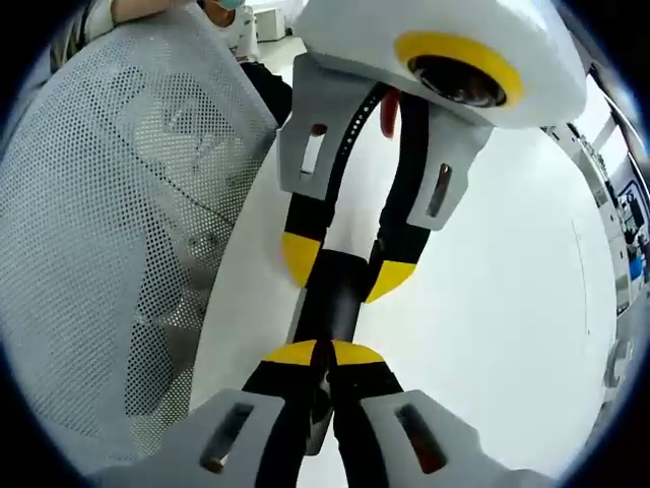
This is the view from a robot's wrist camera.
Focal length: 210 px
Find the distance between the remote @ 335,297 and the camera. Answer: 13.3 centimetres
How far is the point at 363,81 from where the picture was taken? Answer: 6.4 centimetres
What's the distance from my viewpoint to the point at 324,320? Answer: 13.0 centimetres
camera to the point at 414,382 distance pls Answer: 12.5 centimetres
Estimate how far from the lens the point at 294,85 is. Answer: 6.9 centimetres
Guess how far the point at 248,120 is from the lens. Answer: 19.4 centimetres
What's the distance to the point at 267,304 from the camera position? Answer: 14.6 centimetres
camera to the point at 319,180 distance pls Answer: 9.5 centimetres
